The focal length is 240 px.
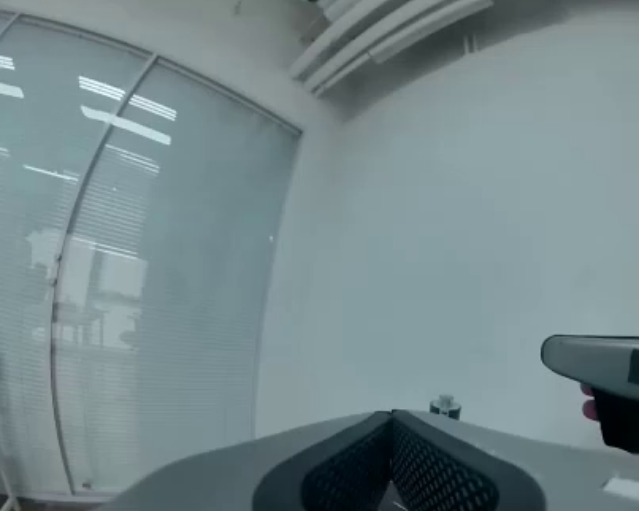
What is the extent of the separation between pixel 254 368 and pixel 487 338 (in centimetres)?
128.5

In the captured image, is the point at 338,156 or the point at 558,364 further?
the point at 338,156

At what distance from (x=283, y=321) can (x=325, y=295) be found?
337 millimetres

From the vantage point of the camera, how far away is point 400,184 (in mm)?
1168

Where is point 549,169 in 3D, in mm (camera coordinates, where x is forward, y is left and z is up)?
(578, -768, 345)

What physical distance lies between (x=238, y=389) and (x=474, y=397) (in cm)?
126.7

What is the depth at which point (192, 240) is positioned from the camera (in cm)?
132.5

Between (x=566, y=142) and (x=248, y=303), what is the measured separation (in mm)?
1718

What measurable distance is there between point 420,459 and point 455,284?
840 mm

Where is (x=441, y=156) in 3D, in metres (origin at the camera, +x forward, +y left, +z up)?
(1.005, -0.546, 0.490)

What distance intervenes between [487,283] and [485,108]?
848 mm

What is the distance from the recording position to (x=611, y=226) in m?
0.373

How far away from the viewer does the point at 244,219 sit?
59.03 inches

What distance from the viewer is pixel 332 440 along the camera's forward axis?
0.228 ft

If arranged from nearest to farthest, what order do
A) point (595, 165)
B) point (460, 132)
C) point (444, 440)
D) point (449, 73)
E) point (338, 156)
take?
point (444, 440), point (595, 165), point (460, 132), point (449, 73), point (338, 156)

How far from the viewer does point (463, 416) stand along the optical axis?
1.910 ft

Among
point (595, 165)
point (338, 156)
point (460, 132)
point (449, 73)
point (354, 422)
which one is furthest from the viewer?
point (338, 156)

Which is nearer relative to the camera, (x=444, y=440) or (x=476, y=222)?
(x=444, y=440)

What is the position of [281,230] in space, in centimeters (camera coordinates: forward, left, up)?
(156.9, 24.0, 15.5)

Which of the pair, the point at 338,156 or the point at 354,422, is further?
the point at 338,156

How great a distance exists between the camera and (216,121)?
1449 millimetres

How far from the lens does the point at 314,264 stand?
159.5 cm

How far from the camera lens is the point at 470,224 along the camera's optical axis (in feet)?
2.590
